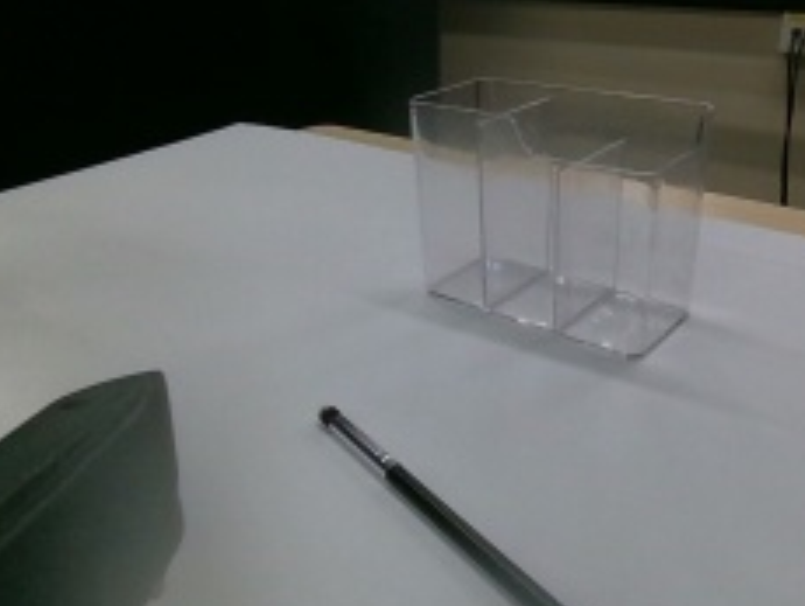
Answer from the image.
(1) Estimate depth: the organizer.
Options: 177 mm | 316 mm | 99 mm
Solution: 316 mm
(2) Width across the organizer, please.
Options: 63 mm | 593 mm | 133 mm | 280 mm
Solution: 133 mm
